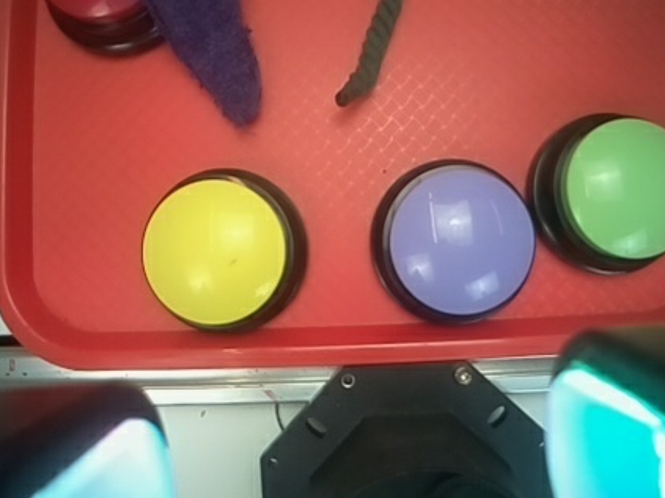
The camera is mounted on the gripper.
- Estimate the real-world distance between the surface at (257, 313) and the surface at (393, 421). Measure in centimeters. Digits only.
= 8.5
- Give the depth of the surface at (615, 173) relative to the camera. Measure in centimeters. Digits only.
= 23.8
- Say how far the surface at (349, 170) is from the surface at (184, 415). Measure in centimeters. Digits only.
= 15.8
